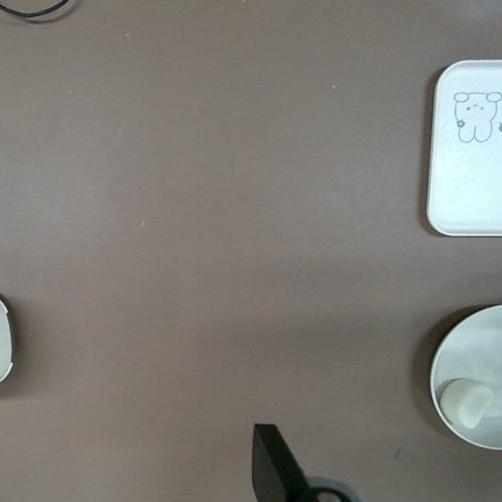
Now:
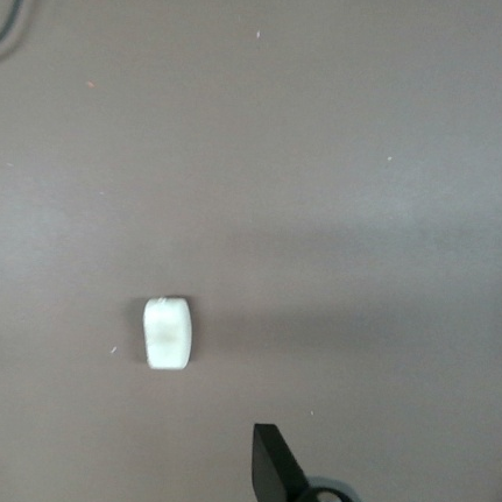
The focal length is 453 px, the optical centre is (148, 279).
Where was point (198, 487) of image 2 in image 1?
[199, 324]
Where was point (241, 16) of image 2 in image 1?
out of view
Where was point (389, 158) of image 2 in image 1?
[330, 89]
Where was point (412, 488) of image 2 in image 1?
[349, 323]
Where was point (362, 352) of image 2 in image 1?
[313, 225]
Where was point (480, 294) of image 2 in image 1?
[393, 184]
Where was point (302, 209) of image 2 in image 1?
[271, 124]
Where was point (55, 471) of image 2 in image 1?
[96, 314]
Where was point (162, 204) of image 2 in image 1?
[174, 120]
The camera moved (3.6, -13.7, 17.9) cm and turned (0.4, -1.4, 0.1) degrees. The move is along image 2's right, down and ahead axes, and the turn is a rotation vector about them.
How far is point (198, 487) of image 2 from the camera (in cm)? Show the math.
In image 1: (199, 324)
Lens distortion: small
Without the rotation = (199, 324) rotated by (-0.4, 1.4, -0.1) degrees = (210, 327)
Parallax in y = 327 - 487 = -160 px
Pixels from centre = 327 - 279 = 48 px
Depth = (focal length * move down - pixels from centre * move ahead) / parallax = (453 * (-13.7) - 48 * 17.9) / (-160) = (-6206.1 - 859.2) / (-160) = -7065.3 / (-160) = 44.2 cm
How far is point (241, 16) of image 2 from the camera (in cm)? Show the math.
In image 1: out of view, so can't triangulate
Estimated depth ~ 39.5 cm
